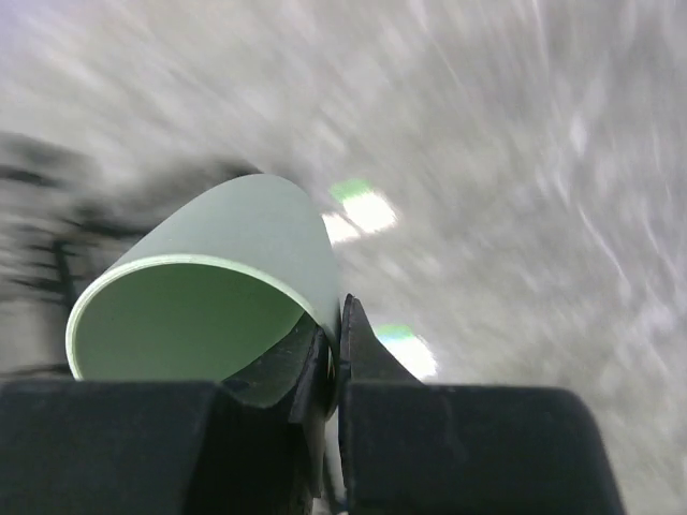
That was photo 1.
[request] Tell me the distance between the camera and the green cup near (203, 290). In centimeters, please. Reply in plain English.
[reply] From the lens, the green cup near (203, 290) is about 17.2 cm away.
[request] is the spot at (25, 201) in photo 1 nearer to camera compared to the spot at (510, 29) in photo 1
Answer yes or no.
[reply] No.
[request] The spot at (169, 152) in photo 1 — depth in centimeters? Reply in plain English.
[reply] The image puts the spot at (169, 152) in photo 1 at a depth of 50.0 cm.
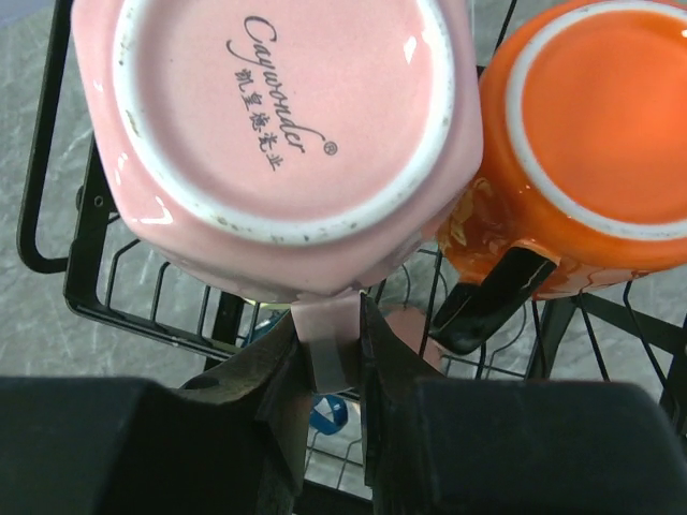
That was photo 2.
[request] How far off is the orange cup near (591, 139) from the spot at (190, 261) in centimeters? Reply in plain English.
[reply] The spot at (190, 261) and the orange cup near (591, 139) sit about 10.6 cm from each other.
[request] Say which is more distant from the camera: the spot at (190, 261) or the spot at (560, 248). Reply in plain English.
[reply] Of the spot at (190, 261) and the spot at (560, 248), the more distant from the viewpoint is the spot at (560, 248).
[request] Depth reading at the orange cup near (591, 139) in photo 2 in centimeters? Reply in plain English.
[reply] The distance between the lens and the orange cup near (591, 139) in photo 2 is 11.3 cm.
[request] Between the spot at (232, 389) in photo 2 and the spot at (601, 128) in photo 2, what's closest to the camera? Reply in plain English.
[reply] In the comparison between the spot at (232, 389) in photo 2 and the spot at (601, 128) in photo 2, the closer to the camera is the spot at (232, 389) in photo 2.
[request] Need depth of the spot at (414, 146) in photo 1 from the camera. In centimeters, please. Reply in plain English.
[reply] The spot at (414, 146) in photo 1 sits 40.9 cm from the camera.
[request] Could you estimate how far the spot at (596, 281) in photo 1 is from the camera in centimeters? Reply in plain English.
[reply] From the lens, the spot at (596, 281) in photo 1 is about 36.8 cm away.
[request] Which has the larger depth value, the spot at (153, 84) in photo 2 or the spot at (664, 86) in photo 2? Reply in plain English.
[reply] Checking the spot at (153, 84) in photo 2 against the spot at (664, 86) in photo 2, the farther from the camera turns out to be the spot at (664, 86) in photo 2.
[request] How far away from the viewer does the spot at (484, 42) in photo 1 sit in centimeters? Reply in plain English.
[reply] The spot at (484, 42) in photo 1 sits 38.1 cm from the camera.
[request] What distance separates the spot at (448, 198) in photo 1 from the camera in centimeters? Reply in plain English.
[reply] The spot at (448, 198) in photo 1 is at a depth of 40.3 cm.
